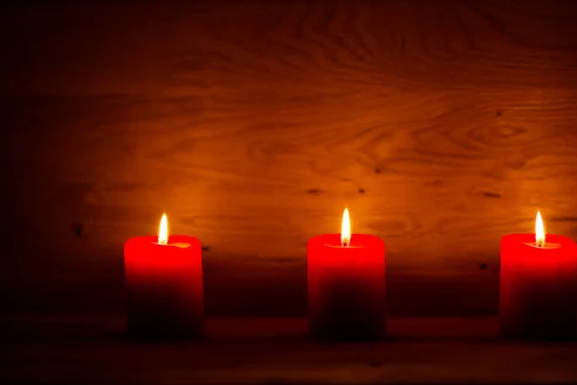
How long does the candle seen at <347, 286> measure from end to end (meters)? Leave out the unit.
0.10
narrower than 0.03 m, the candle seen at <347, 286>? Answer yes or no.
No
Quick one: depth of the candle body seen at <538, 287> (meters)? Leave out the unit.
0.82
